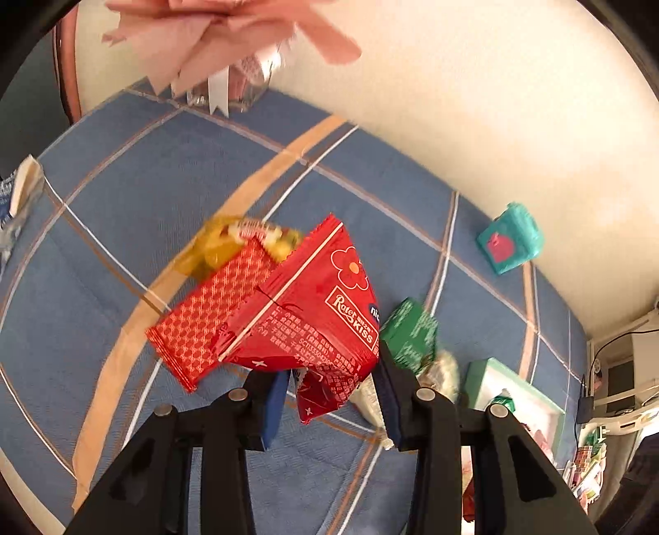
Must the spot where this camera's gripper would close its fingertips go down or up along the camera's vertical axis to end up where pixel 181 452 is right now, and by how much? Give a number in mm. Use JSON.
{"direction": "down", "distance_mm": 18}

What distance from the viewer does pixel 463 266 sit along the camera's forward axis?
0.988 feet

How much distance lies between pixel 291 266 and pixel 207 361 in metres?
0.119

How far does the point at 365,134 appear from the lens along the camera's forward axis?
0.351m

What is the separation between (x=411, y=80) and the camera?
0.286 metres

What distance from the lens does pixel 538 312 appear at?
33.8 centimetres

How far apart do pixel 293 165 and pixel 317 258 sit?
224 mm

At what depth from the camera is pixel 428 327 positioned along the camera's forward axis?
0.218 metres

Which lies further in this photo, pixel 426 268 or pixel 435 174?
pixel 435 174

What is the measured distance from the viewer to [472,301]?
0.929ft

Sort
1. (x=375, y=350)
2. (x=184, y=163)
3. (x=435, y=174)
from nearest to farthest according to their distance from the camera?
(x=375, y=350) → (x=184, y=163) → (x=435, y=174)

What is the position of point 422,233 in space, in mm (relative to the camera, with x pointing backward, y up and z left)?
(-296, 62, -117)

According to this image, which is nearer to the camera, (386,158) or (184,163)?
(184,163)

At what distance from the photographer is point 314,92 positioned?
0.355 meters

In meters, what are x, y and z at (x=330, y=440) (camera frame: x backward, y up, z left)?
(-0.180, -0.130, -0.001)

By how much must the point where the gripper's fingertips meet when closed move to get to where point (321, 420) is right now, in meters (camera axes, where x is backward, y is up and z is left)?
(-0.055, -0.077, 0.006)

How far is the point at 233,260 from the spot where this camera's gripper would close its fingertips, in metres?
0.095

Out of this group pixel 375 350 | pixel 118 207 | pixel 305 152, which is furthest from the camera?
pixel 305 152

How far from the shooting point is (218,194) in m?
0.230

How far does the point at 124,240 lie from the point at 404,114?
0.431m

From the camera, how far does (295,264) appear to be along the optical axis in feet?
0.303

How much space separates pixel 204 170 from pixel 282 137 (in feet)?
0.379

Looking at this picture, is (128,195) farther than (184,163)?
No

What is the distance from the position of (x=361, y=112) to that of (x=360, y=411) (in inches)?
17.26

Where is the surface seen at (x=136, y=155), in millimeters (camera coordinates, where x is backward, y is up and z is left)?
(-216, 158, 237)

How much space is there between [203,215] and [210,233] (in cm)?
5.9

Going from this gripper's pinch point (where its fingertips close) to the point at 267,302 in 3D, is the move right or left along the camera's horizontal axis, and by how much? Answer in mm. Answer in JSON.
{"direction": "left", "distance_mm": 20}
